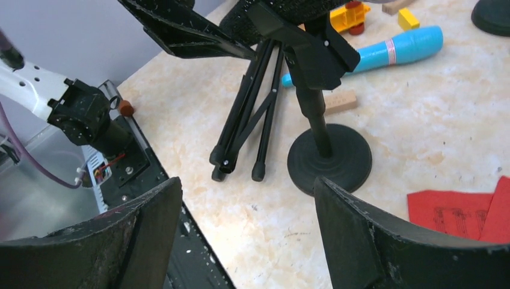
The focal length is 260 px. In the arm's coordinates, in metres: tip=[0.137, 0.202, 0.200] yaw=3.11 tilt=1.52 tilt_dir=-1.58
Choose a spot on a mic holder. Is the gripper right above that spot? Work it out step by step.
Mic holder: at (330, 153)
Spot straight below the gripper: (310, 261)
Error right in the picture ≈ 0.046 m
Error up in the picture ≈ 0.121 m
Picture right, in the arm's axes = (cos(yaw), sin(yaw)) = (cos(3.11), sin(3.11)) = (-1.000, 0.032)
Picture up, in the arm's axes = (-sin(yaw), cos(yaw)) = (-0.032, -1.000)
Move = error right · picture right + error up · picture up = 0.046 · (-1.000, 0.032) + 0.121 · (-0.032, -1.000) = (-0.050, -0.120) m
Goal = tip + move = (0.137, 0.202) + (-0.050, -0.120) = (0.087, 0.082) m
Length of the move = √((-0.050)² + (-0.120)²) = 0.130 m
Lined up (within 0.02 m)? 0.130 ≥ 0.02, so no
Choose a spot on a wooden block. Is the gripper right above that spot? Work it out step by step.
Wooden block: at (340, 102)
Spot straight below the gripper: (310, 261)
Error right in the picture ≈ 0.076 m
Error up in the picture ≈ 0.211 m
Picture right, in the arm's axes = (cos(yaw), sin(yaw)) = (cos(3.11), sin(3.11)) = (-1.000, 0.032)
Picture up, in the arm's axes = (-sin(yaw), cos(yaw)) = (-0.032, -1.000)
Move = error right · picture right + error up · picture up = 0.076 · (-1.000, 0.032) + 0.211 · (-0.032, -1.000) = (-0.083, -0.209) m
Goal = tip + move = (0.137, 0.202) + (-0.083, -0.209) = (0.054, -0.007) m
Length of the move = √((-0.083)² + (-0.209)²) = 0.225 m
Lined up (within 0.02 m)? 0.225 ≥ 0.02, so no
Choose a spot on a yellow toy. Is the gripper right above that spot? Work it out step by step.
Yellow toy: at (408, 21)
Spot straight below the gripper: (310, 261)
Error right in the picture ≈ 0.208 m
Error up in the picture ≈ 0.334 m
Picture right, in the arm's axes = (cos(yaw), sin(yaw)) = (cos(3.11), sin(3.11)) = (-1.000, 0.032)
Picture up, in the arm's axes = (-sin(yaw), cos(yaw)) = (-0.032, -1.000)
Move = error right · picture right + error up · picture up = 0.208 · (-1.000, 0.032) + 0.334 · (-0.032, -1.000) = (-0.219, -0.327) m
Goal = tip + move = (0.137, 0.202) + (-0.219, -0.327) = (-0.082, -0.125) m
Length of the move = √((-0.219)² + (-0.327)²) = 0.394 m
Lined up (within 0.02 m)? 0.394 ≥ 0.02, so no
